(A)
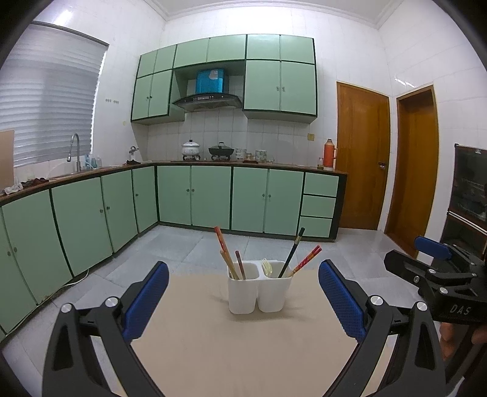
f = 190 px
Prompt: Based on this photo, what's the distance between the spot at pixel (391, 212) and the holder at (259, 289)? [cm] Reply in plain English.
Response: approx 267 cm

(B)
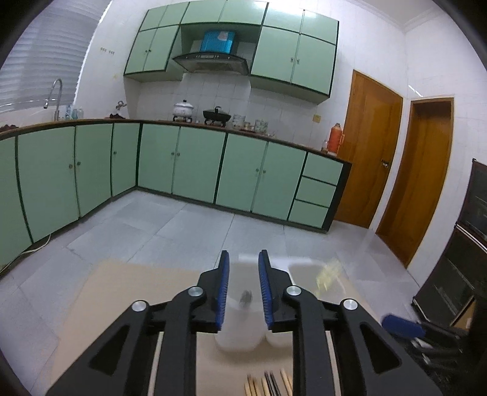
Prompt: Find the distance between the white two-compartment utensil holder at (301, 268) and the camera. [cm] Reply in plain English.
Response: That's 23 cm.

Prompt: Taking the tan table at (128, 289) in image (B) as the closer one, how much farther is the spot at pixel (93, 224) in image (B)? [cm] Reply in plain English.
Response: 85 cm behind.

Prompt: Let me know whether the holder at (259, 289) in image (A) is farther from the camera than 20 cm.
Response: Yes.

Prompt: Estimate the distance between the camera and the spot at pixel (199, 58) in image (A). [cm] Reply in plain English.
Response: 165 cm or so.

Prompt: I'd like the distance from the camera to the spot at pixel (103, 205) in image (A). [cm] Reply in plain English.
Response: About 122 cm.

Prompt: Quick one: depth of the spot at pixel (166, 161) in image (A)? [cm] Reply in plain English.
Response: It's 198 cm away.

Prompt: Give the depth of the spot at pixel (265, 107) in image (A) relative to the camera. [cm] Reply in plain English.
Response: The camera is 173 cm from the spot at pixel (265, 107) in image (A).

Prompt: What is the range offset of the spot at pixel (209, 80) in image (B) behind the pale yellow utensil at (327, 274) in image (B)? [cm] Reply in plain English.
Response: The spot at pixel (209, 80) in image (B) is 162 cm farther back.

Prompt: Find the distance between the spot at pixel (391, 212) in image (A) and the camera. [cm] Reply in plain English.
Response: Close to 206 cm.

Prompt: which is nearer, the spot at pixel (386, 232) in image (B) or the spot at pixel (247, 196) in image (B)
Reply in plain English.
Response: The spot at pixel (247, 196) in image (B) is nearer.

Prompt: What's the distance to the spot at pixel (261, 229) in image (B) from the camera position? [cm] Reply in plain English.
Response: Roughly 166 cm.

